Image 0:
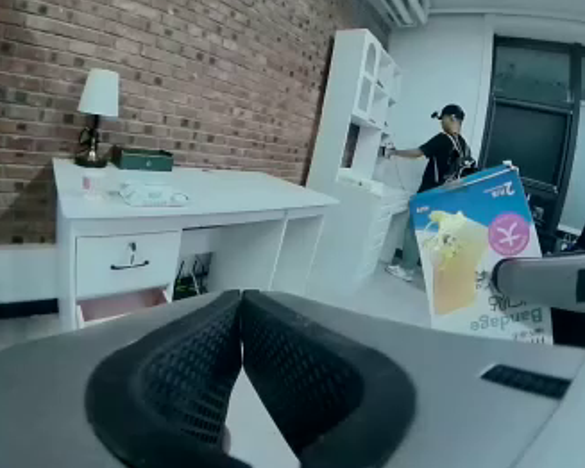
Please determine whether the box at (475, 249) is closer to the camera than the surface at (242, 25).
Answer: yes
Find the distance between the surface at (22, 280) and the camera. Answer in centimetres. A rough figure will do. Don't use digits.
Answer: eighty-nine centimetres
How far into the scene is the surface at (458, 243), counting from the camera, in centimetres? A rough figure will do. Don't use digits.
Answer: twenty centimetres
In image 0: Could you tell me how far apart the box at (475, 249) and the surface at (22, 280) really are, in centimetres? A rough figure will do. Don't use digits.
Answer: one hundred fifty-two centimetres
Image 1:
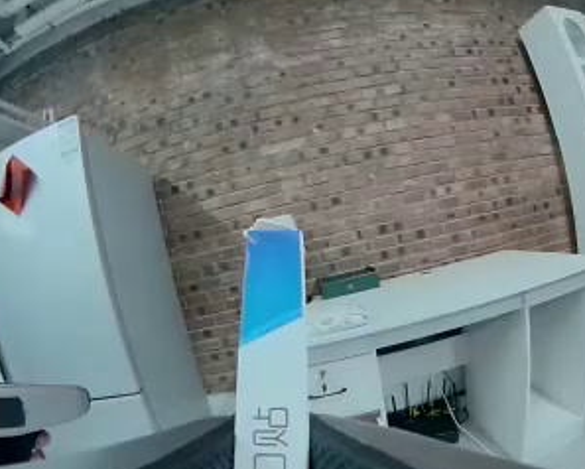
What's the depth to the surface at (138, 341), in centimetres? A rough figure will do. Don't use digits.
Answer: eighty-seven centimetres
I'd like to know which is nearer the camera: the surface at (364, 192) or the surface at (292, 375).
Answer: the surface at (292, 375)
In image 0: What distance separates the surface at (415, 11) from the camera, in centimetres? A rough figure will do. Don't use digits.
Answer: two hundred thirty-eight centimetres
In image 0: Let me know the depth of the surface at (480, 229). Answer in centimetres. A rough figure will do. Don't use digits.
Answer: nineteen centimetres
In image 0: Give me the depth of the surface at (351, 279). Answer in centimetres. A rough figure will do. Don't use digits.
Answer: two hundred fifteen centimetres
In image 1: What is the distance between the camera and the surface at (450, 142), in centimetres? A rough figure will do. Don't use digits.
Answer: one hundred fifty-three centimetres
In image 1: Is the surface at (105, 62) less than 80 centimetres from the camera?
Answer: no
